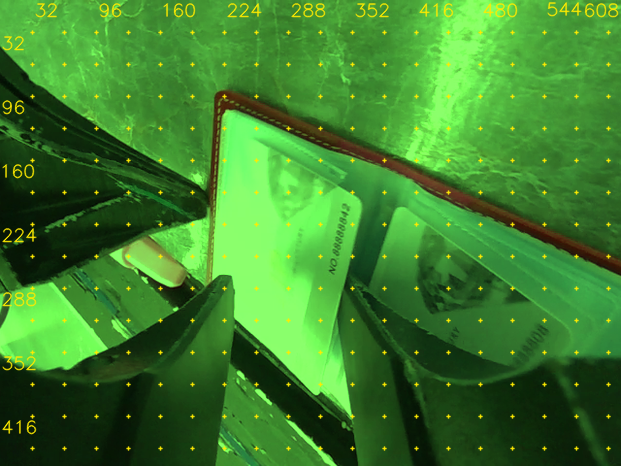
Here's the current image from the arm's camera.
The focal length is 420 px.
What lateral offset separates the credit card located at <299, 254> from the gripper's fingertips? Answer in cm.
right by 0.4 cm
